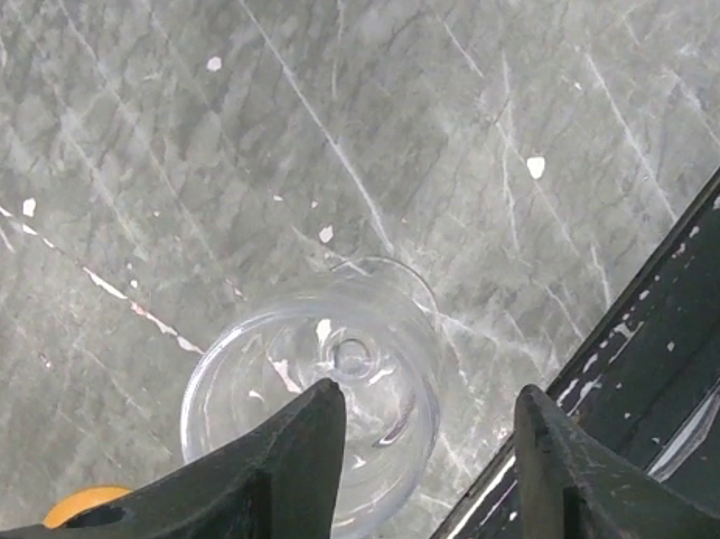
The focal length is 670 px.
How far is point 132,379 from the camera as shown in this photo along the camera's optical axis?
1.138 ft

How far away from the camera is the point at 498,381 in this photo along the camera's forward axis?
0.329m

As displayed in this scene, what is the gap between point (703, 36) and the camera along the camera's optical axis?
1.014ft

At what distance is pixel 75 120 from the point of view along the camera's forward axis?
0.342 m

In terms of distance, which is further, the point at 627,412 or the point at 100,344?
the point at 100,344

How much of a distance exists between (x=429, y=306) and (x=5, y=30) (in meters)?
0.236

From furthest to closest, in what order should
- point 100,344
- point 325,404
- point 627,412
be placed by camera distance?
1. point 100,344
2. point 627,412
3. point 325,404

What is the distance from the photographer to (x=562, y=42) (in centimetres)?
31.6

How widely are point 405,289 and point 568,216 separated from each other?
0.288 feet

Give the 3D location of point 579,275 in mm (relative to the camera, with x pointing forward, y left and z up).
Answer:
(322, -109, -3)

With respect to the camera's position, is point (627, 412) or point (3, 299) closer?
point (627, 412)

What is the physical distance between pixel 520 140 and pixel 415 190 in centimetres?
5.6

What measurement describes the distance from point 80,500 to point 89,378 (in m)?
0.062

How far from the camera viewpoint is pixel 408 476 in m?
0.336

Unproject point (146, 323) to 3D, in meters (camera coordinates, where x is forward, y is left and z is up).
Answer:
(0.345, 0.102, -0.027)

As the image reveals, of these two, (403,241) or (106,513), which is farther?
(403,241)

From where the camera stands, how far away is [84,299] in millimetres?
347

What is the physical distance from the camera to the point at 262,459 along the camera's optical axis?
0.096 m

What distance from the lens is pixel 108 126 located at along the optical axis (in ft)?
1.118

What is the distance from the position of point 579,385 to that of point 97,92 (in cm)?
27.2

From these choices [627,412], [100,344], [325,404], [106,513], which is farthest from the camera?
[100,344]

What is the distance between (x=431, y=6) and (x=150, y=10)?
0.131 metres

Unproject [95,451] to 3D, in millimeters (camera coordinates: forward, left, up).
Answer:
(351, 130, -91)
